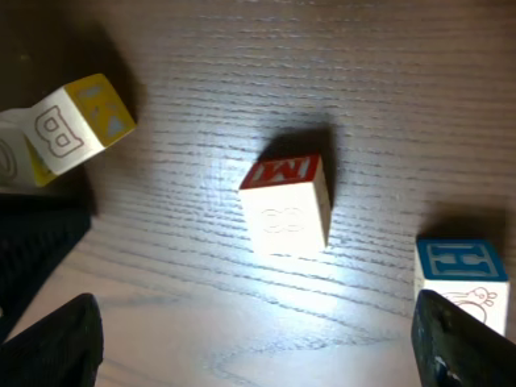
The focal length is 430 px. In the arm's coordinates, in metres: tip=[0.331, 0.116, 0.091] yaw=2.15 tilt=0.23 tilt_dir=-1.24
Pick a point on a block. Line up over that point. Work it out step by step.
Block: pixel (283, 194)
Where the gripper would land: (292, 194)
Gap right in the image ≈ -0.004 m
Gap up in the image ≈ 0.000 m
Image right, in the arm's axes = (cos(yaw), sin(yaw)) = (cos(2.15), sin(2.15)) = (-0.547, 0.837)
Image up, in the arm's axes = (-sin(yaw), cos(yaw)) = (-0.837, -0.547)
Move = gap right × image right + gap up × image up = -0.004 × (-0.547, 0.837) + 0.000 × (-0.837, -0.547) = (0.002, -0.003) m
New position = tip + move = (0.331, 0.116) + (0.002, -0.003) = (0.333, 0.113) m
Length of the move = √(0.002² + (-0.003)²) = 0.004 m
Lined up to begin with (within 0.02 m)? 0.004 < 0.02, so yes
